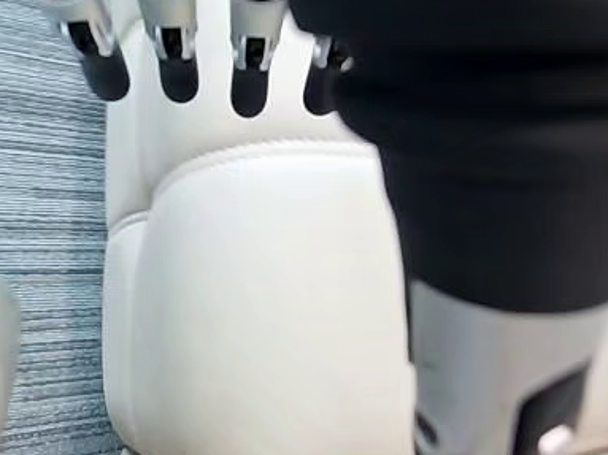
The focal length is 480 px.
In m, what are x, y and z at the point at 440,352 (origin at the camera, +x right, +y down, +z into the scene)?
(0.018, 0.016, 0.066)

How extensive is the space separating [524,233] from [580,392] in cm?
3.1

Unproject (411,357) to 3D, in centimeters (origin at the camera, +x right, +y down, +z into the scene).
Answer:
(1.5, 1.9, 7.3)

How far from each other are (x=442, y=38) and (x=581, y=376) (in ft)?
0.16

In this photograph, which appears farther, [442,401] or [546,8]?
[442,401]

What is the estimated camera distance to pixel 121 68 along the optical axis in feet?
0.52

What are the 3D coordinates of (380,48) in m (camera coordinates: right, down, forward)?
(0.008, -0.020, 0.053)

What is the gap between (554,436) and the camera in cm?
7.2

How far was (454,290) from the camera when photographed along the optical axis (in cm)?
5.9

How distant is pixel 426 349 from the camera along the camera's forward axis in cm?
6.8

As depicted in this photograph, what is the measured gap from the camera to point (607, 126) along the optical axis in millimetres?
45

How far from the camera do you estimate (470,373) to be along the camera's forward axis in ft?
0.21

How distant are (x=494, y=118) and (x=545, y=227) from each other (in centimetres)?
1.3

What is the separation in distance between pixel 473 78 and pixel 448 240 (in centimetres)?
1.8

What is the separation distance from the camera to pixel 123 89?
16.9 cm

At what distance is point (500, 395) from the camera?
6.5 cm

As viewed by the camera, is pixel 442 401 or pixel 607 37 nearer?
pixel 607 37

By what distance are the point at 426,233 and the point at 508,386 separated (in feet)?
0.07

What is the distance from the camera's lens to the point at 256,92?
0.20 meters
